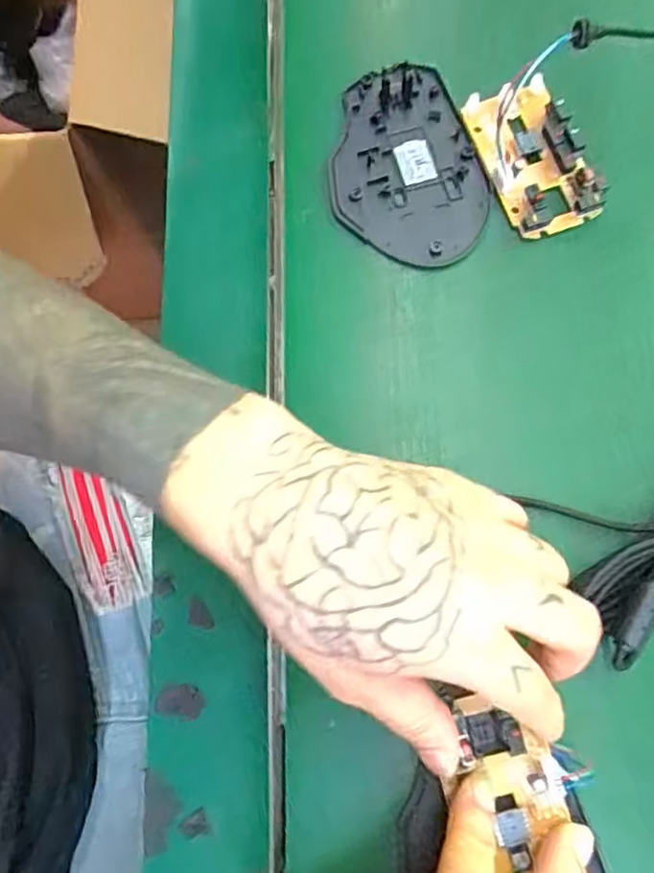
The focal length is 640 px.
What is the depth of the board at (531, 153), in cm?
31.3
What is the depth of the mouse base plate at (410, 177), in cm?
32.0
